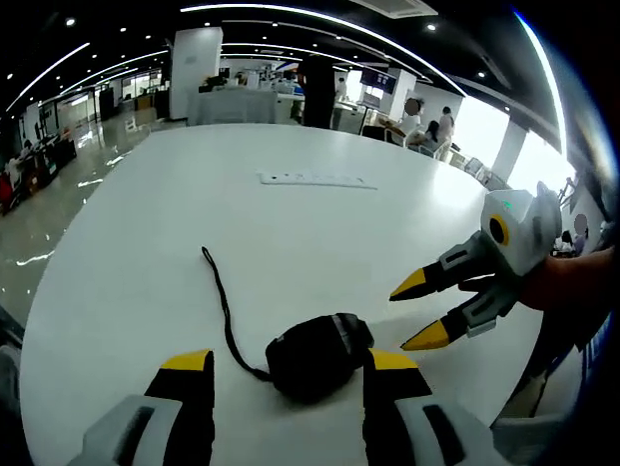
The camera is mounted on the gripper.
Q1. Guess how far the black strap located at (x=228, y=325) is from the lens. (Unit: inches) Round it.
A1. 8 in

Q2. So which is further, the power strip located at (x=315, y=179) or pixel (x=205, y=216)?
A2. the power strip located at (x=315, y=179)

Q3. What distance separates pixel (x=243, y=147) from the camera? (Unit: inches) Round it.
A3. 22 in

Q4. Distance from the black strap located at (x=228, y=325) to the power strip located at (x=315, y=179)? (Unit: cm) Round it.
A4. 35 cm

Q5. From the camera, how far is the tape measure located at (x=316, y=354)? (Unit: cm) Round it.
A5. 12 cm

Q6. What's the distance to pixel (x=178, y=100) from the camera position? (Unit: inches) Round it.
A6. 121 in

